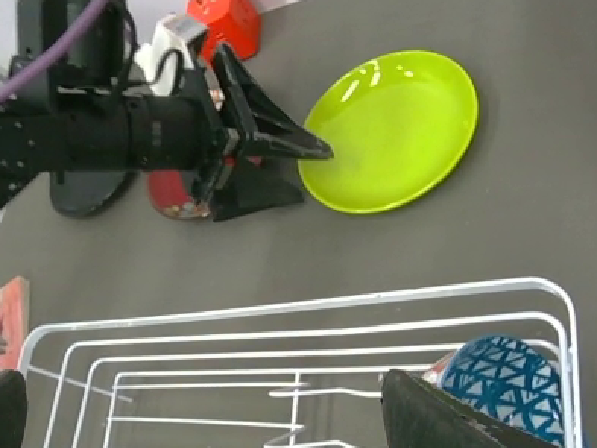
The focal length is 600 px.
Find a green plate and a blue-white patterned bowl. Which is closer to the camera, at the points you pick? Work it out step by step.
Green plate: pixel (398, 117), depth ~ 49.6 cm
Blue-white patterned bowl: pixel (497, 372), depth ~ 32.4 cm
Comparison: 32.4 < 49.6
Answer: blue-white patterned bowl
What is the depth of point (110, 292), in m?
0.637
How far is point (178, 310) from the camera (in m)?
0.570
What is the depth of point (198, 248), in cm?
58.5
